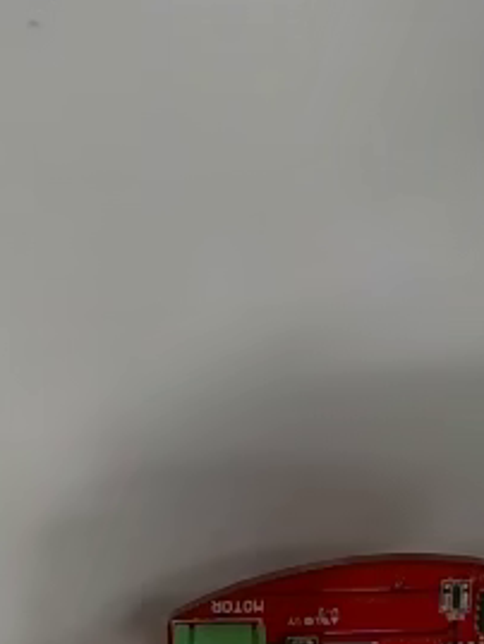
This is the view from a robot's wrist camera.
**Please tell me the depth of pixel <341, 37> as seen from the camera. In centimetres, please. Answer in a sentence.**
Pixel <341, 37> sits about 10.3 centimeters away.

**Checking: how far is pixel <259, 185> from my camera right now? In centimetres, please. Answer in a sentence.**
I'd estimate 10.9 centimeters.

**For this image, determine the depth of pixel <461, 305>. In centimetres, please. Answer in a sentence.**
The depth is 11.6 centimeters.

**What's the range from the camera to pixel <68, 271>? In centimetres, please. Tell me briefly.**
Roughly 11.0 centimeters.

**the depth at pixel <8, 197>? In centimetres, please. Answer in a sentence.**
The camera is 10.6 centimeters from pixel <8, 197>.

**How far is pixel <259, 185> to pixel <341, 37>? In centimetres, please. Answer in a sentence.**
It comes to 1.9 centimeters.

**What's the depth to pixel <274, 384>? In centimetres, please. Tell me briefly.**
Depth: 11.8 centimeters.

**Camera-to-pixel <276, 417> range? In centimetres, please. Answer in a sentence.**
That's 12.0 centimeters.

